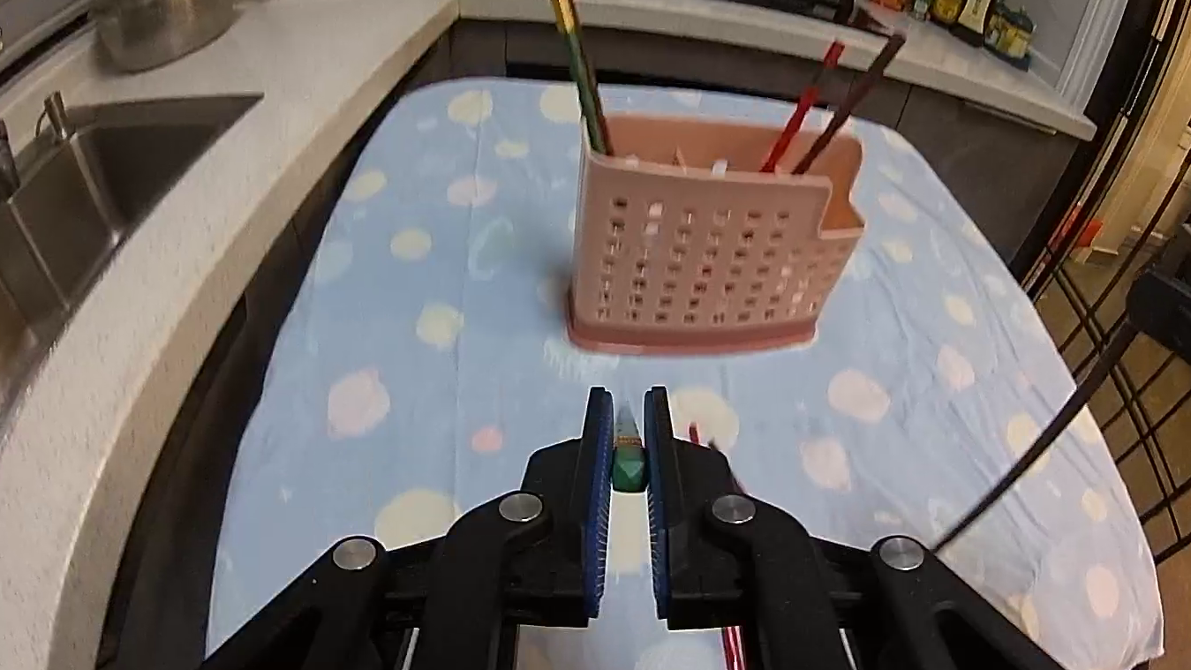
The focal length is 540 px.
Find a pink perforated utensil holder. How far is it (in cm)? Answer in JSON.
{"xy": [687, 259], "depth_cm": 31.3}
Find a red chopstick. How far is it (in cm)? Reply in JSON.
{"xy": [834, 52], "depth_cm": 31.3}
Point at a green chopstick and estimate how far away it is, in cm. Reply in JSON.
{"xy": [564, 8], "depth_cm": 27.1}
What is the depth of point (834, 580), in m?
0.06
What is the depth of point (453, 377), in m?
0.33
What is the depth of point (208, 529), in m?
0.25
